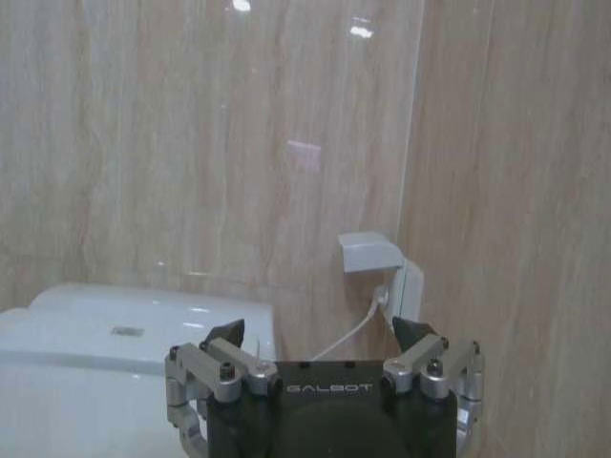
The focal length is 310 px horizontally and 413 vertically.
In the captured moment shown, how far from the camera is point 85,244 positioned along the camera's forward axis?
65.4 centimetres

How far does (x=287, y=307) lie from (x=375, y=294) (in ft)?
0.668

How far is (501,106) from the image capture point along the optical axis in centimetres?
38.8

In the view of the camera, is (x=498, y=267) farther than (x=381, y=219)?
No

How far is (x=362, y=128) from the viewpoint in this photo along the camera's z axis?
0.673 meters

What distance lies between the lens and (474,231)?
423mm

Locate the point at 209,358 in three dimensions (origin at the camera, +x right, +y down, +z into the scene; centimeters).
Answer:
(-4.4, 4.2, 13.8)

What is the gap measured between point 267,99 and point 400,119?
293 millimetres

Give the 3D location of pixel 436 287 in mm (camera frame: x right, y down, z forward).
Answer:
(215, 68, 508)

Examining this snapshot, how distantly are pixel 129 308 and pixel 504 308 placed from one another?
53.6 cm

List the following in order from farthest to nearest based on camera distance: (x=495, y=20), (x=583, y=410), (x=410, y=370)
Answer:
(x=495, y=20) → (x=583, y=410) → (x=410, y=370)

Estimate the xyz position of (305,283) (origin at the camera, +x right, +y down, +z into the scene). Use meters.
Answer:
(-0.004, 0.085, 0.689)

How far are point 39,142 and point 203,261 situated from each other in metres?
0.385

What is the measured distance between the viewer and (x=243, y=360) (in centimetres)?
13.4

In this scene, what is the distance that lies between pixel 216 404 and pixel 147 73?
667mm

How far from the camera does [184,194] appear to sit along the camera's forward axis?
2.163 ft

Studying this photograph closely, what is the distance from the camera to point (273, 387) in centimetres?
12.4

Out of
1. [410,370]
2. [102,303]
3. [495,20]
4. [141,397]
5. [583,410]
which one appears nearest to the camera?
[410,370]

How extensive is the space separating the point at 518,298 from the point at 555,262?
5.2 cm

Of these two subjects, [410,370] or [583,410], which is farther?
[583,410]

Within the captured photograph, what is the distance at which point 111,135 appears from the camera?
2.102 ft

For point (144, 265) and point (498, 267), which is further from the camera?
point (144, 265)

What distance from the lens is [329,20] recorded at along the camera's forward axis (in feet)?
2.152
